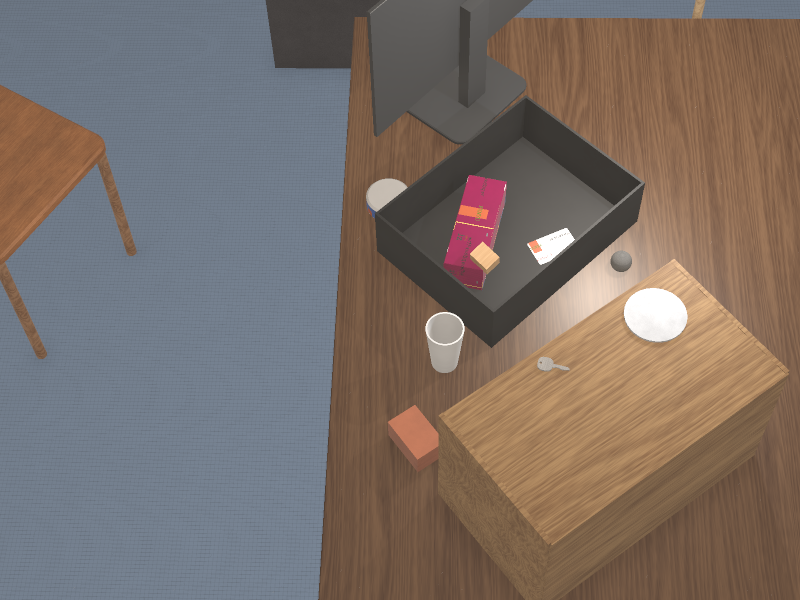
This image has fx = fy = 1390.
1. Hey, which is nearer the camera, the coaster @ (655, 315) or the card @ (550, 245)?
Of the coaster @ (655, 315) and the card @ (550, 245), the camera is closer to the coaster.
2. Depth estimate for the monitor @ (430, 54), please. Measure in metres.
Relative to the camera, the monitor @ (430, 54) sits at a depth of 2.60 m.
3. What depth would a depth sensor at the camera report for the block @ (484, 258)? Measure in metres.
The z-distance from the camera to the block @ (484, 258) is 2.49 m.
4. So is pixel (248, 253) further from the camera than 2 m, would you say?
Yes.
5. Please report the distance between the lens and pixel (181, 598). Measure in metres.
Pixel (181, 598) appears at a camera distance of 3.25 m.
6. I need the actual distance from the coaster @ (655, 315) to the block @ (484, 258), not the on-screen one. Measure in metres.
A straight line from the coaster @ (655, 315) to the block @ (484, 258) would be 0.40 m long.
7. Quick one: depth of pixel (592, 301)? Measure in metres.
The estimated depth of pixel (592, 301) from the camera is 2.55 m.
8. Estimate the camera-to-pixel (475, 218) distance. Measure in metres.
The camera sees pixel (475, 218) at a depth of 2.58 m.
